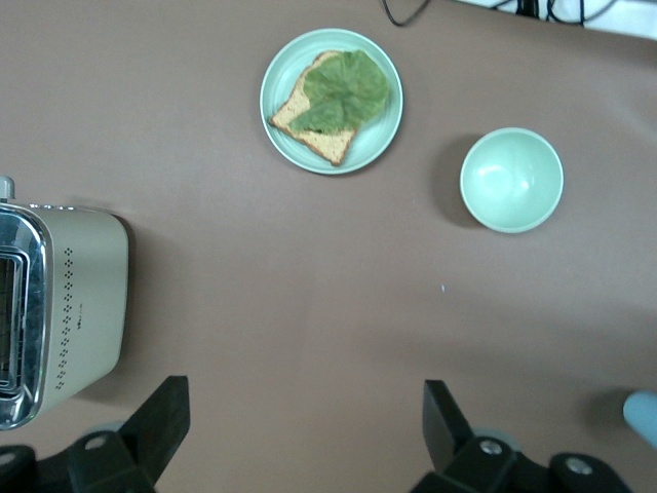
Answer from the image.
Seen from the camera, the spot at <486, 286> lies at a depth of 58.3 cm.
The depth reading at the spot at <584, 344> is 58.3 cm.
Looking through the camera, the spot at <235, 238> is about 59.3 cm away.
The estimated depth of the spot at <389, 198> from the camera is 58.2 cm.
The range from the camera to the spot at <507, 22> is 56.3 cm.
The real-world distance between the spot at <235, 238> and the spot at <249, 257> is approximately 3.5 cm.
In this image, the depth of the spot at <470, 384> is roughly 59.2 cm.
